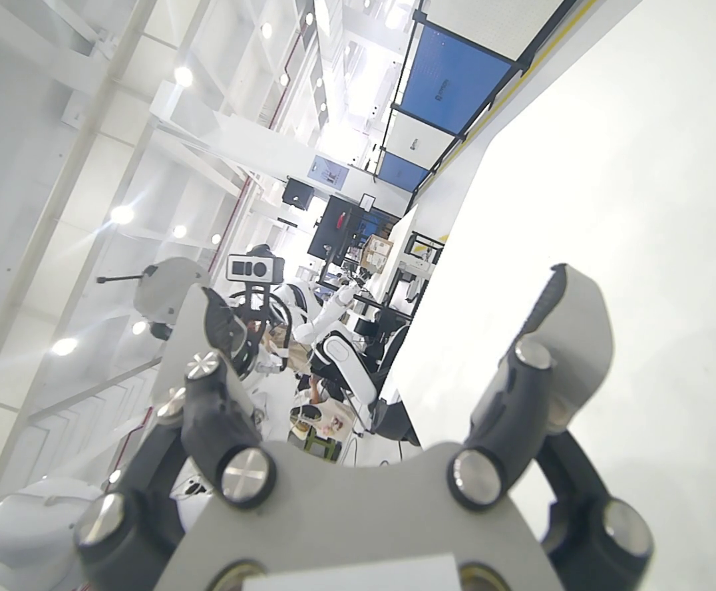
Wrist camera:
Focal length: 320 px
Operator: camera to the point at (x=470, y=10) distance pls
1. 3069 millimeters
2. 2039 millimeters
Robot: 2
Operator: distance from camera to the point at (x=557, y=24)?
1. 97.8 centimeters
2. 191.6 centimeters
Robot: 2
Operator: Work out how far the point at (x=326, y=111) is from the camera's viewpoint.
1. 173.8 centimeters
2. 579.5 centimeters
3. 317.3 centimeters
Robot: 2
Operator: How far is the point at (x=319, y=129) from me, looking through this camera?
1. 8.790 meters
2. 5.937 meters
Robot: 2
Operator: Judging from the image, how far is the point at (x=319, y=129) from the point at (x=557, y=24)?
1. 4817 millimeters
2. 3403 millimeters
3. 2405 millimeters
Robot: 1
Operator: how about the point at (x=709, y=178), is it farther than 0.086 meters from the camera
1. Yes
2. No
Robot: 1
